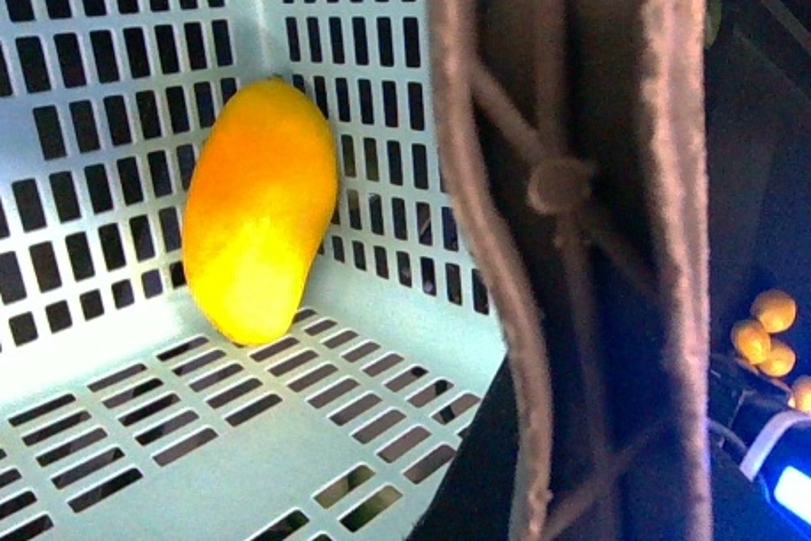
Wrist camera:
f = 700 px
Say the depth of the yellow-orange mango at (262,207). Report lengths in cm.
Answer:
29
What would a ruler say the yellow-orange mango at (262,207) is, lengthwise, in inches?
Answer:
4
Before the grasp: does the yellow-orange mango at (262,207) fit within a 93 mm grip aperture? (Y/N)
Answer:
Y.
